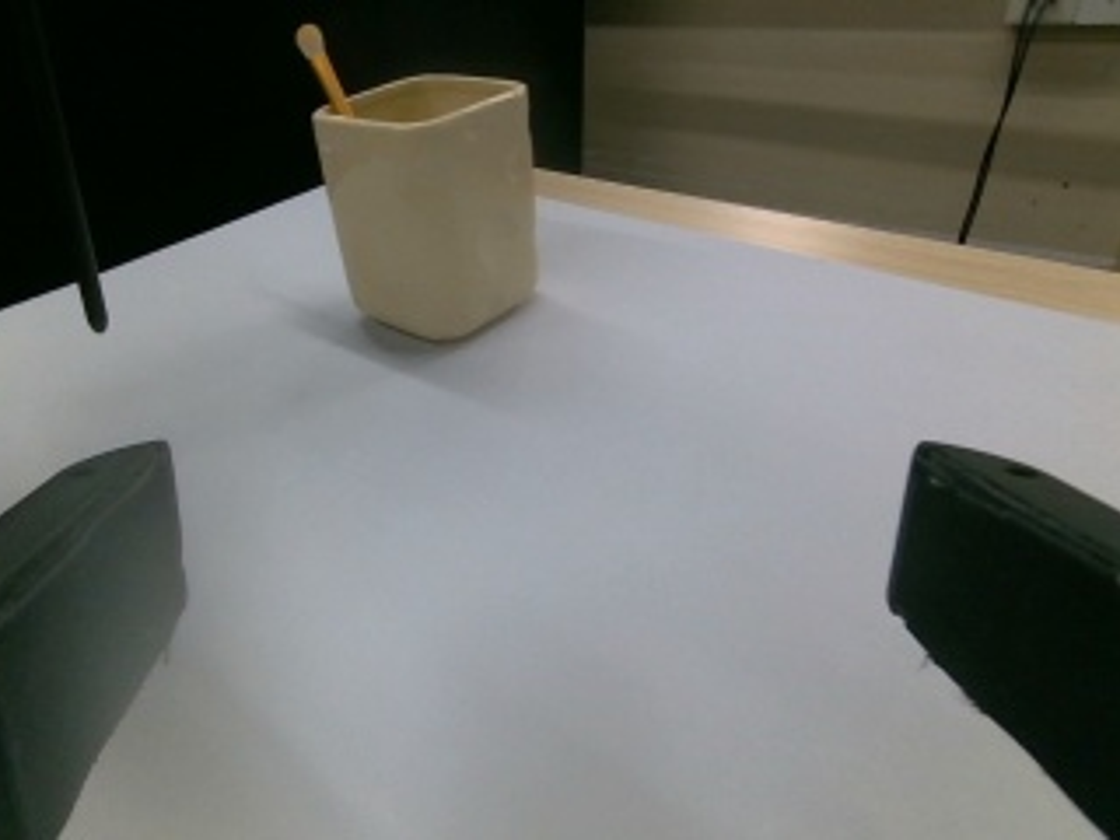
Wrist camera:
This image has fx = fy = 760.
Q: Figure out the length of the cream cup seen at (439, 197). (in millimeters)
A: That's around 138 millimeters.
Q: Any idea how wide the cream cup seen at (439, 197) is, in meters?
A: Looks like 0.098 meters.
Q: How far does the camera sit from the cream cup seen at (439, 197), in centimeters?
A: Close to 33.7 centimeters.
